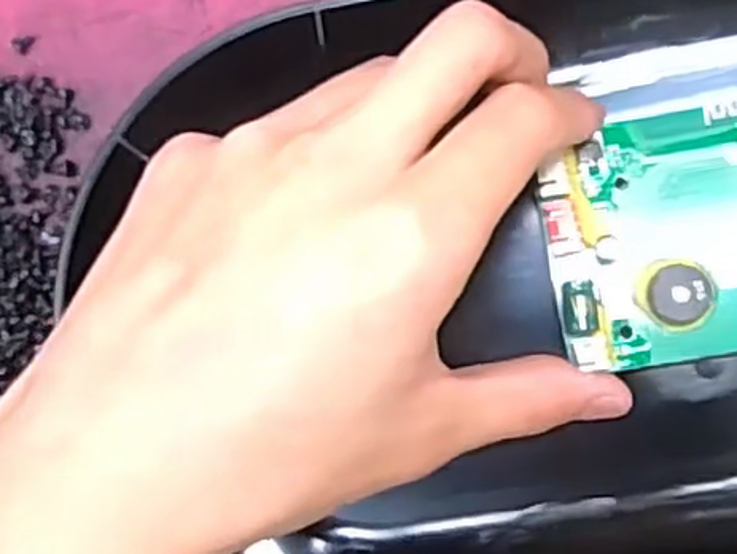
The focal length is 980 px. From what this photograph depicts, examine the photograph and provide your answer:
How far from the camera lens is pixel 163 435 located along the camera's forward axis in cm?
18.8

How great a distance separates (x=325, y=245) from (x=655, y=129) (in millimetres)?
103

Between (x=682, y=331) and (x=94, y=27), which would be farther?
(x=94, y=27)

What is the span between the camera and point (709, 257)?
0.784ft

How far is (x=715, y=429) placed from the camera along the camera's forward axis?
26.2cm

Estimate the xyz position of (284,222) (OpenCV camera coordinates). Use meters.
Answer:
(-0.016, -0.011, 0.188)

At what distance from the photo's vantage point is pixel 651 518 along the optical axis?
24.7cm

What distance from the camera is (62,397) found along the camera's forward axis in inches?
7.68

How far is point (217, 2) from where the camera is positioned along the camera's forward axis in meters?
0.267

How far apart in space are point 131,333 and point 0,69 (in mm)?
122

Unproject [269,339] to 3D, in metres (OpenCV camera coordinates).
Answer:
(-0.019, 0.011, 0.185)

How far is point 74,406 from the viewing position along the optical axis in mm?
193

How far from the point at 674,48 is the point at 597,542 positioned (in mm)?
125

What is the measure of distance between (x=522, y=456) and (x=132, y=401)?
11.6cm

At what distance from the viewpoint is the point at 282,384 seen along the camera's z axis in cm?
18.6

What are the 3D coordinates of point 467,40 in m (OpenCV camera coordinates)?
(0.021, -0.050, 0.204)

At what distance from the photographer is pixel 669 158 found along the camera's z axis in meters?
0.241

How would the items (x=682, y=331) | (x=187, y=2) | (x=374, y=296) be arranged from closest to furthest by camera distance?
(x=374, y=296) < (x=682, y=331) < (x=187, y=2)

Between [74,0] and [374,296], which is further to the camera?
[74,0]

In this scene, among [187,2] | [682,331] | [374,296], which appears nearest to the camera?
[374,296]

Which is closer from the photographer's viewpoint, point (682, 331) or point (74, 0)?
point (682, 331)

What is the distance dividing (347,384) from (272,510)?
3.0cm

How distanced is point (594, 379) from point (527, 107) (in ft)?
0.226
